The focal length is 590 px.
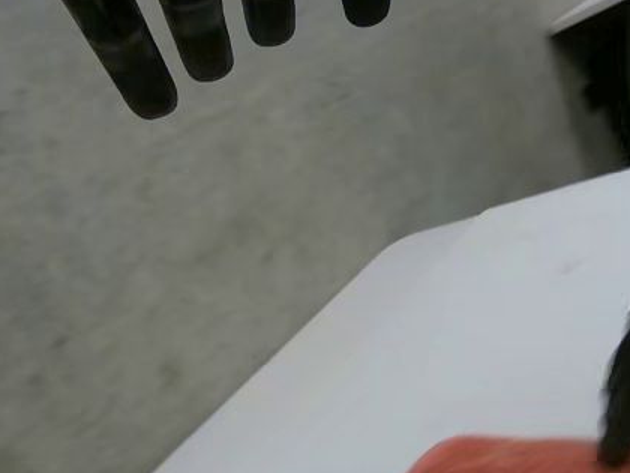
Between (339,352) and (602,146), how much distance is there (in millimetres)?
1412

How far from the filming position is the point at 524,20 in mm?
1517

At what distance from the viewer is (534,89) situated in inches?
57.80

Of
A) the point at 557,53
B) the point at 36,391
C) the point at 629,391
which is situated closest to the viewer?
the point at 629,391

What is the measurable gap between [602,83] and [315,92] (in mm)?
1254

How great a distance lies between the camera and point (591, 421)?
1.120 ft

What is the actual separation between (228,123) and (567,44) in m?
1.306

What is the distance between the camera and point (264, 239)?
810 millimetres

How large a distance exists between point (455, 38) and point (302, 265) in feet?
2.315

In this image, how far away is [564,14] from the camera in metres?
1.713

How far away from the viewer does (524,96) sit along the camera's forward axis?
142.0 cm

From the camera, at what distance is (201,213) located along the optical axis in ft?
2.475

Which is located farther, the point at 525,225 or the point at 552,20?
the point at 552,20

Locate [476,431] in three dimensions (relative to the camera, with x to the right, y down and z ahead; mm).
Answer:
(111, 135, 393)

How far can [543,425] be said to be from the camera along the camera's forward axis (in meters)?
0.362

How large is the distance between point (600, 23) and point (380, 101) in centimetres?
105.2

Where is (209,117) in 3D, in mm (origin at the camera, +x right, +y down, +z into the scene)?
(-136, -154, 793)

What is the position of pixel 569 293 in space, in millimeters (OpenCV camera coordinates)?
(222, 50, 494)

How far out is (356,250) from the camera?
0.919 metres

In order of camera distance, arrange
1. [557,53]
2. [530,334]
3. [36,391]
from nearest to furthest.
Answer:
[530,334] < [36,391] < [557,53]

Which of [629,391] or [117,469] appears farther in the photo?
[117,469]

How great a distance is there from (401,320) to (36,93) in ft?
1.496
